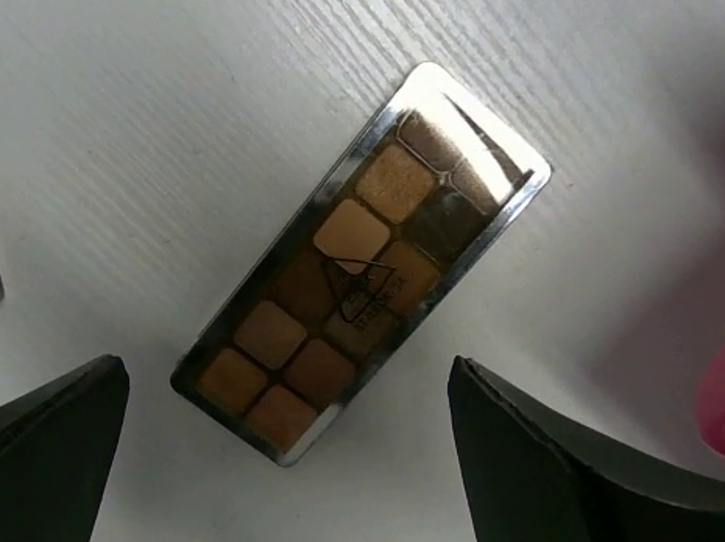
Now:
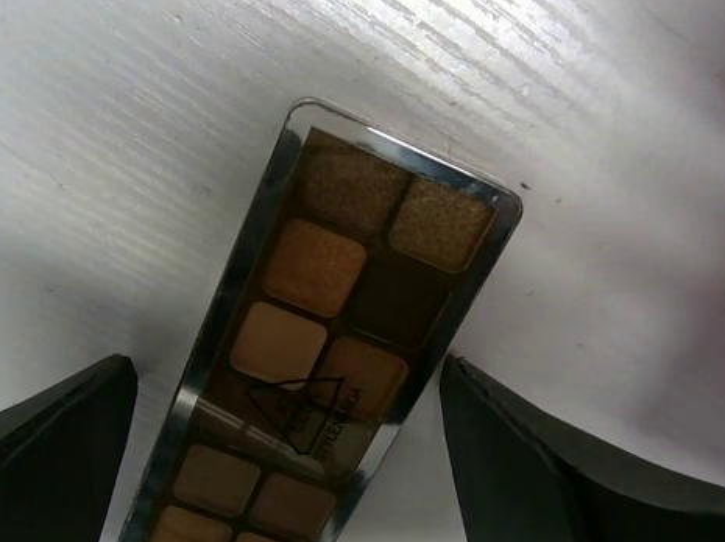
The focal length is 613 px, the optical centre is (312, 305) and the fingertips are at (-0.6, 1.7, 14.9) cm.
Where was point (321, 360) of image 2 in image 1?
[381, 254]
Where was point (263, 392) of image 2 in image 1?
[333, 267]
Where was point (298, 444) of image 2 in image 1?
[347, 313]
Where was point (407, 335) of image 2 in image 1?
[444, 254]
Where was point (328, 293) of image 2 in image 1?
[399, 205]
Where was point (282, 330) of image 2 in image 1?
[360, 224]
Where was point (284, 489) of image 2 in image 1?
[319, 354]
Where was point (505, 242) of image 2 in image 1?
[528, 203]
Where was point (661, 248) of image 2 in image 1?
[630, 239]
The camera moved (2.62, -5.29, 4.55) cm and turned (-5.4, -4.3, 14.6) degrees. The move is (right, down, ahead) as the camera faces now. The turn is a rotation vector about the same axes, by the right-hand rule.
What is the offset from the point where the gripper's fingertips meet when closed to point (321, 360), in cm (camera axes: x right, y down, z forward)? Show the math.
Same point in image 1: (381, 254)
Lens distortion: small
With the camera's turn undone = (381, 254) rotated by (5.4, 4.3, -14.6) degrees = (406, 173)
Disparity in y = 173 - 360 = -187 px
Pixels from centre = 173 - 305 = -132 px
Depth = (focal length × move down - pixels from centre × move ahead) / disparity = (613 × (-5.29) - (-132) × 4.55) / (-187) = (-3242.77 - (-600.6)) / (-187) = -2642.17 / (-187) = 14.1 cm
Right of the camera = (x - centre x) × depth / focal length = (321 - 312) × 14.1 / 613 = 0.2 cm
Down from the camera = (y - centre y) × depth / focal length = (360 - 305) × 14.1 / 613 = 1.3 cm
Offset = (right, down, depth) - fingertips = (0.2, 1.3, 14.1) - (-0.6, 1.7, 14.9) = (0.8, -0.4, -0.8) cm
Would the fingertips close on that exact spot? yes
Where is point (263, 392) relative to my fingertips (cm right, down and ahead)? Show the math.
Same point in image 1: (333, 267)
Lens distortion: small
With the camera's turn undone = (333, 267) rotated by (5.4, 4.3, -14.6) degrees = (361, 199)
Disparity in y = 199 - 392 = -193 px
Pixels from centre = 199 - 305 = -106 px
Depth = (focal length × move down - pixels from centre × move ahead) / disparity = (613 × (-5.29) - (-106) × 4.55) / (-193) = (-3242.77 - (-482.3)) / (-193) = -2760.47 / (-193) = 14.3 cm
Right of the camera = (x - centre x) × depth / focal length = (263 - 312) × 14.3 / 613 = -1.1 cm
Down from the camera = (y - centre y) × depth / focal length = (392 - 305) × 14.3 / 613 = 2.0 cm
Offset = (right, down, depth) - fingertips = (-1.1, 2.0, 14.3) - (-0.6, 1.7, 14.9) = (-0.5, 0.3, -0.6) cm
Would the fingertips close on that exact spot? yes
